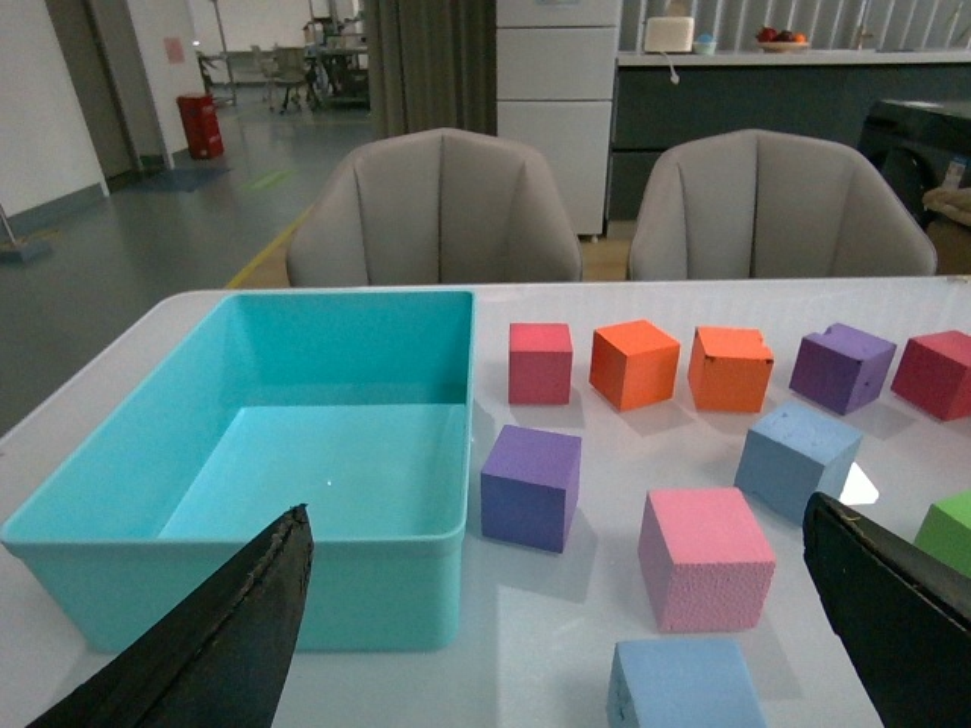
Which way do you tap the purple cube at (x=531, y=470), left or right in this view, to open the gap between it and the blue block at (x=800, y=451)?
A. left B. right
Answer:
A. left
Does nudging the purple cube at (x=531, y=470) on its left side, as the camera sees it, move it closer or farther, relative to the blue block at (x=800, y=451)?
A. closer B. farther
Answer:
A. closer
